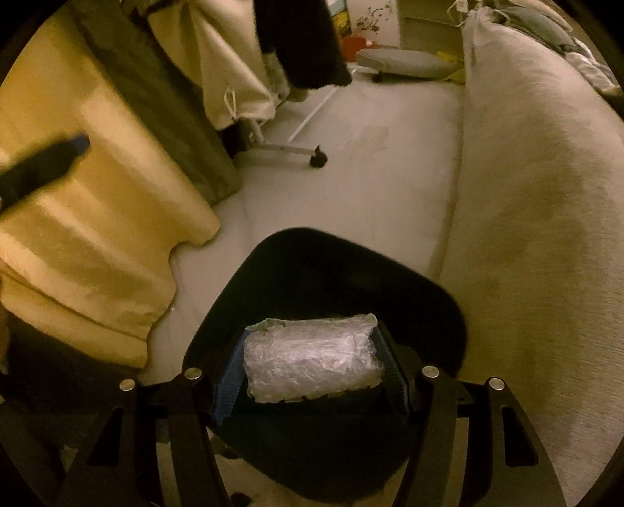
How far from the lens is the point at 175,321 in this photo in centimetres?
54.9

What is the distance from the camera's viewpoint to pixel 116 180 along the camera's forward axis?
1.108ft

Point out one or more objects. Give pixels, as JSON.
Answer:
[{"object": "open black bin", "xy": [296, 281]}]

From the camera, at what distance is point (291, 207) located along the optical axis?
1.995 ft

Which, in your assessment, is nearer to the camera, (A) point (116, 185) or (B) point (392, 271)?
(B) point (392, 271)

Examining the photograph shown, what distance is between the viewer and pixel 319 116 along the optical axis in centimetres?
76.7

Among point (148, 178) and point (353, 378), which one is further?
point (148, 178)

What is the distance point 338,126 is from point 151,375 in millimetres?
963

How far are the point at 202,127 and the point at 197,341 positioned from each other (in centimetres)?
49.0

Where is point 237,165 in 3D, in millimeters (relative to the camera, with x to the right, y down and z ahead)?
(-251, -327, 734)

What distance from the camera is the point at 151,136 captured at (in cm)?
36.7

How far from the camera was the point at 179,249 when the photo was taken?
643 mm

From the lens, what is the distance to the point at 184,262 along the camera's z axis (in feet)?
2.026

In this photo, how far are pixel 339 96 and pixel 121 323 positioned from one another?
1.077 m

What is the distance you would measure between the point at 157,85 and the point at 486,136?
2.023ft

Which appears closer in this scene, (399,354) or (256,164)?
(399,354)

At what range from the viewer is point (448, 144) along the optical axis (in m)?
0.595

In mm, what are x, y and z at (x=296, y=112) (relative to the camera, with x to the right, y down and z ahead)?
(-57, -562, 771)
